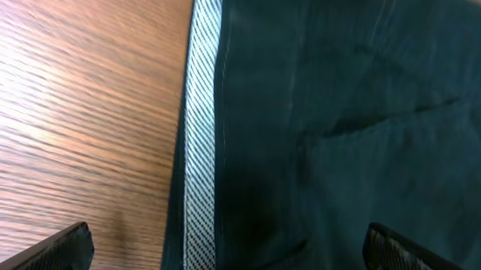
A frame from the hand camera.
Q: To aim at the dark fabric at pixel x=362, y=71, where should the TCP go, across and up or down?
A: 8.8 cm right and 2.9 cm up.
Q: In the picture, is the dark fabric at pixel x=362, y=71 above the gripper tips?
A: Yes.
